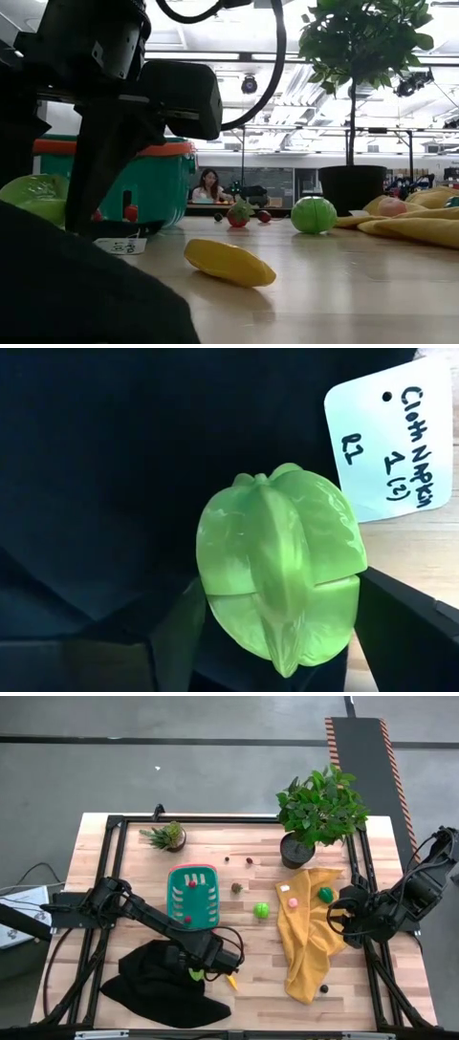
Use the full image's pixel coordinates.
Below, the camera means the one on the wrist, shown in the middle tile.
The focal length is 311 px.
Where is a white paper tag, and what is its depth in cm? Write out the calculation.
Pixel: (390, 439)
Edge pixels: (333, 453), (452, 429)
Apparent size = sqrt((452 - 333)**2 + (453 - 429)**2) = 121 px
Physical size ~ 3.7 cm
Depth = focal length * physical size / apparent size = 311 * 3.7 / 121 = 9.5 cm
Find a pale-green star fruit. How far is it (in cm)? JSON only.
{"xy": [280, 577], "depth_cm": 8.4}
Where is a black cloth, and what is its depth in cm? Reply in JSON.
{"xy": [90, 473], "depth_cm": 10.8}
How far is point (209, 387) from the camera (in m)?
0.096
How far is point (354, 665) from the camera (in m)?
0.157
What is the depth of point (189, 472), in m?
0.108
